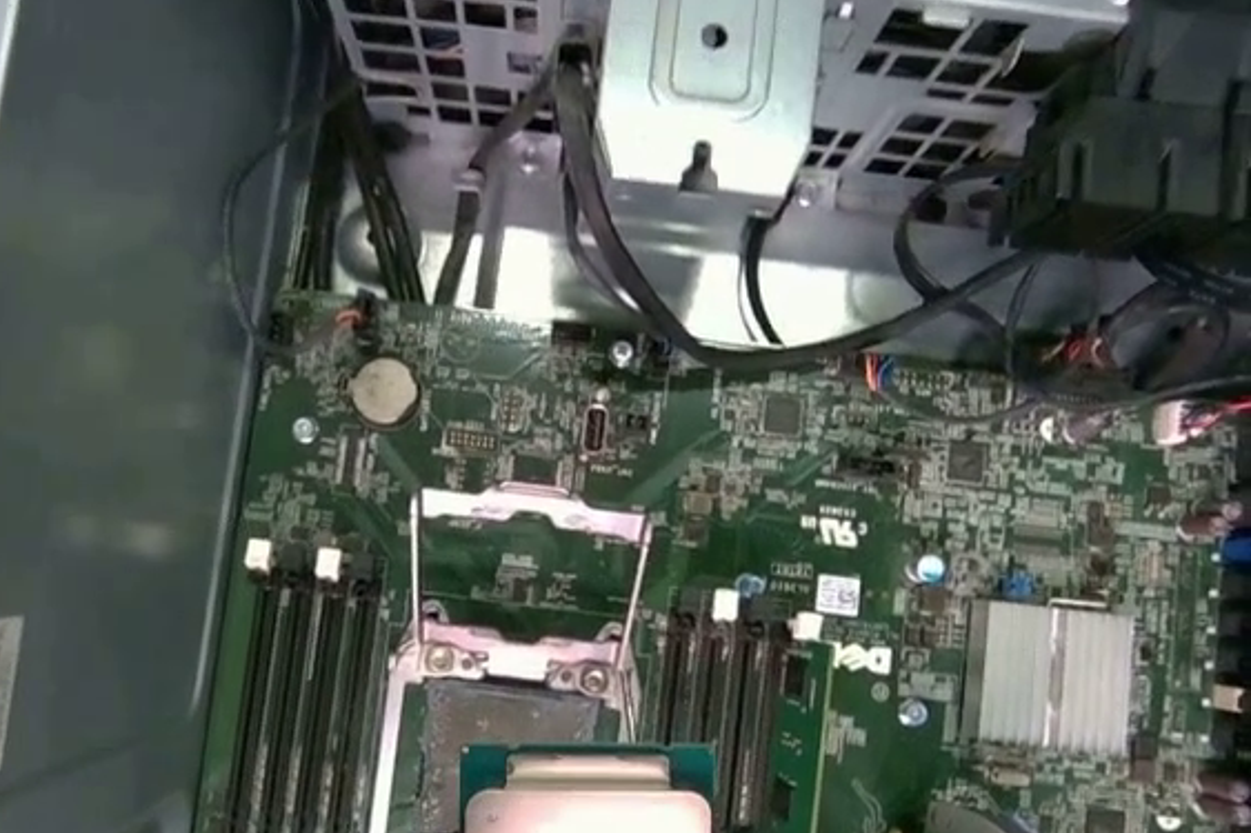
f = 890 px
- For a person standing where the camera is and facing the same way, which hand, right or left, is nearer to the finned silver heatsink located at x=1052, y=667?
- right
- Panning which way, left or right, would be a mistake if you want the finned silver heatsink centred in the shot?
- left
